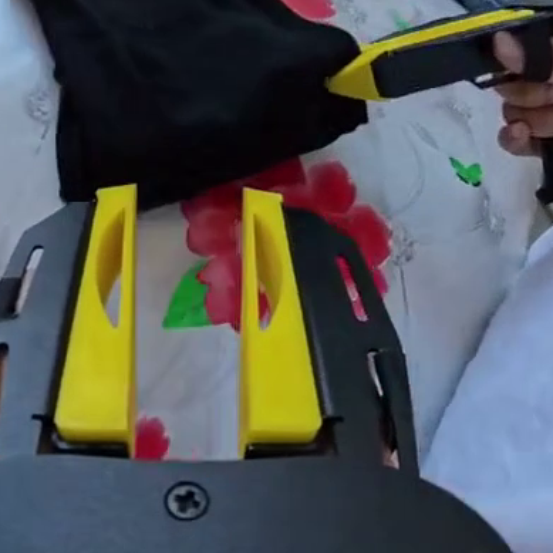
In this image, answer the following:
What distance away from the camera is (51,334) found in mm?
73

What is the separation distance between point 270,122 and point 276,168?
49 millimetres

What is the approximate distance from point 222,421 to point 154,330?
0.062 metres

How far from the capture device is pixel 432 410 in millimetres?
272

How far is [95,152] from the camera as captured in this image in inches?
7.68

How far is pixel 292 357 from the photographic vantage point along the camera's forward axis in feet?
0.267

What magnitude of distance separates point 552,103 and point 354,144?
15.6cm

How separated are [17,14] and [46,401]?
0.301 m

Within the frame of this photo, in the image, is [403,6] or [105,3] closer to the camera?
[105,3]

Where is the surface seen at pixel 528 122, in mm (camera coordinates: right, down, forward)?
(159, -84, 213)

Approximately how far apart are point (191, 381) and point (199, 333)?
0.027 meters

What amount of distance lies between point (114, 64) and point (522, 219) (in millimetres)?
414

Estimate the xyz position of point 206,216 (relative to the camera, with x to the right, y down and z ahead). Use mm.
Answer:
(-42, -36, 241)

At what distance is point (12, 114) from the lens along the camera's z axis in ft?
0.650

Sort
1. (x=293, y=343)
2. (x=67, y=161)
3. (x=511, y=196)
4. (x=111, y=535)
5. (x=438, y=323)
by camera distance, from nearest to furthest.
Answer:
(x=111, y=535) < (x=293, y=343) < (x=67, y=161) < (x=438, y=323) < (x=511, y=196)

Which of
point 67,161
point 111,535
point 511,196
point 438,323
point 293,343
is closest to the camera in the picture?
point 111,535

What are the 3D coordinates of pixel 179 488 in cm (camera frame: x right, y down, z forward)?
(-1.3, 3.2, 5.5)

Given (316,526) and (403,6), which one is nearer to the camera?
(316,526)

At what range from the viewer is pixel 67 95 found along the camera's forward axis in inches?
7.95

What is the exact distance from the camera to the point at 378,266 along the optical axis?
0.287m

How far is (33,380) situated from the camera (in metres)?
0.066

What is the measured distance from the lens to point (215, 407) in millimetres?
214

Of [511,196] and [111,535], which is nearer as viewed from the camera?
[111,535]
